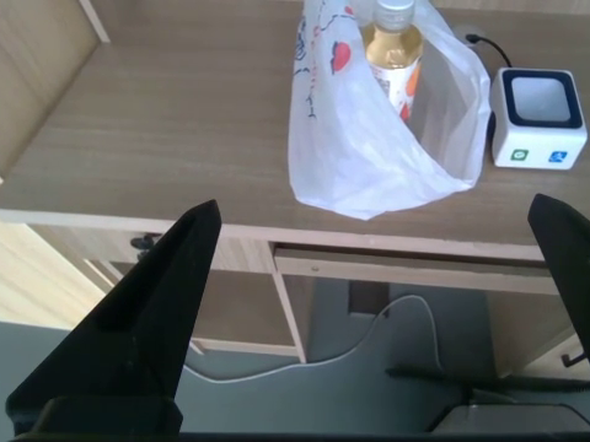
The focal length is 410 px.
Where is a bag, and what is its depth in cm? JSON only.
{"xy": [366, 172], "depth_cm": 36.1}
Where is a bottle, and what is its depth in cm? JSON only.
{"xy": [391, 36], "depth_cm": 38.6}
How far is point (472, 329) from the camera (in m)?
1.073
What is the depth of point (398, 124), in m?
0.329
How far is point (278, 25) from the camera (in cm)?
64.8
